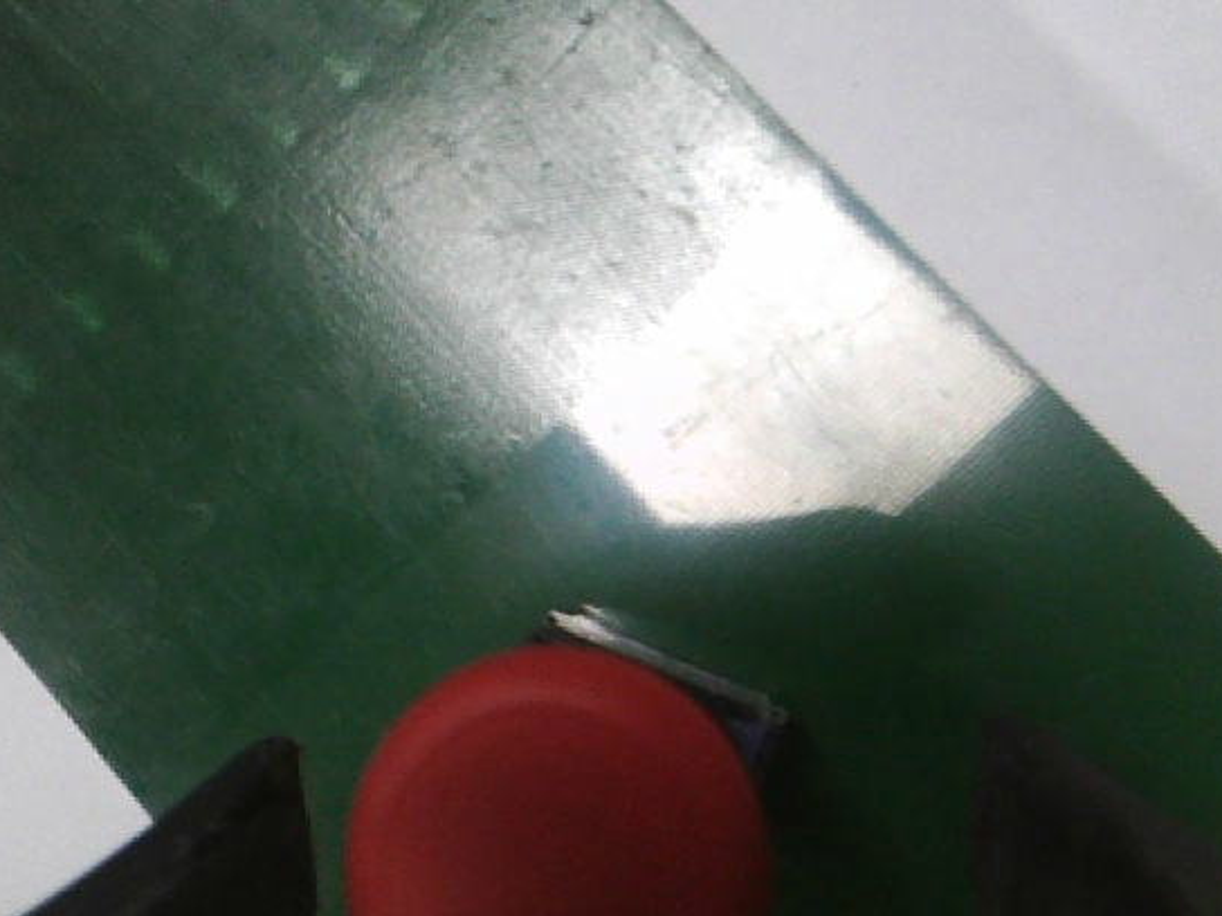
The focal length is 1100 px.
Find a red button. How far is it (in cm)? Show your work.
Pixel: (558, 852)
Edges: (347, 862), (769, 862)
Apparent size = 769 - 347 = 422 px
Real size ~ 4.1 cm
Distance = focal length * real size / apparent size = 1100 * 4.1 / 422 = 10.7 cm
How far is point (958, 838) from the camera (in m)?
0.162
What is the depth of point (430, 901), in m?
0.105
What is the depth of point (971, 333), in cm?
16.6
